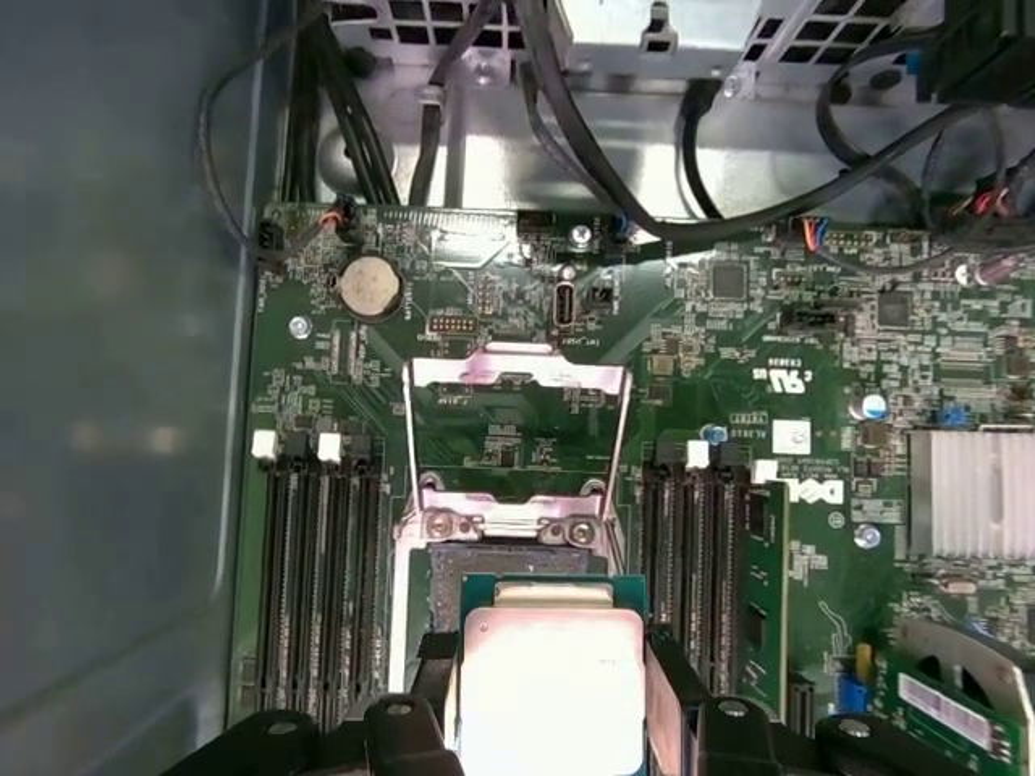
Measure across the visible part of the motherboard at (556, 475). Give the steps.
Real size ≈ 24.7 cm
Endpoints: (251, 455), (1024, 507)
Size in pixels = √((1024 - 251)² + (507 - 455)²) = 775 px
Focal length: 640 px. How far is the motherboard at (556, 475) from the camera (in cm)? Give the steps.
Depth = focal length × real size / size in pixels = 640 × 24.7 / 775 = 20.4 cm
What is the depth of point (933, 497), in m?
0.21
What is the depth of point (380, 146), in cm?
23.5
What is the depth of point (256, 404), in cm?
21.6
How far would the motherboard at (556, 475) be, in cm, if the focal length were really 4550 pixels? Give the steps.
Depth = focal length × real size / size in pixels = 4550 × 24.7 / 775 = 145.0 cm
